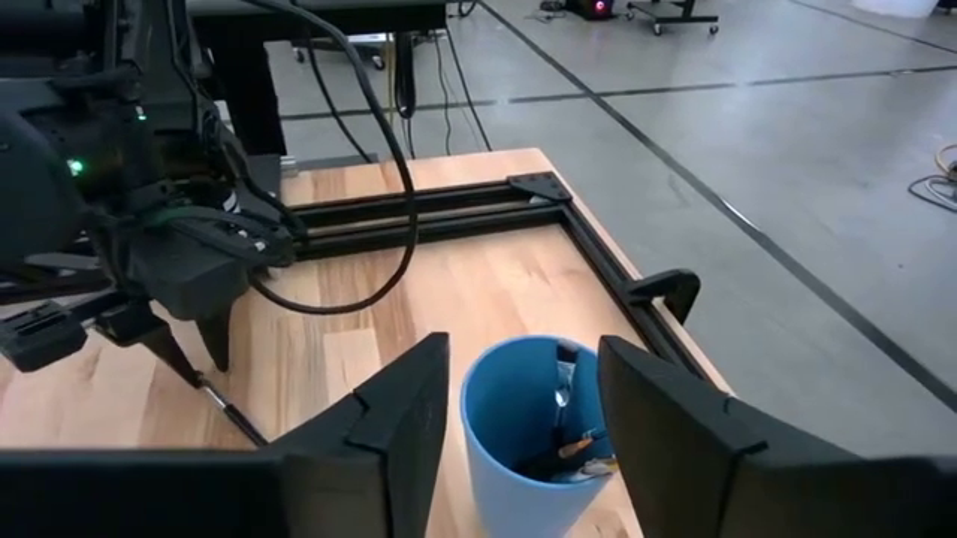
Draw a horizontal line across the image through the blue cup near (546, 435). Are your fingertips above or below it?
above

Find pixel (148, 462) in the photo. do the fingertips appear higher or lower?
higher

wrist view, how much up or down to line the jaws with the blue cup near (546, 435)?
down: 138 millimeters

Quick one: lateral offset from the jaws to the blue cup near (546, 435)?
right: 29 millimeters

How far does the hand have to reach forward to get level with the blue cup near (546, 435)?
142 millimeters

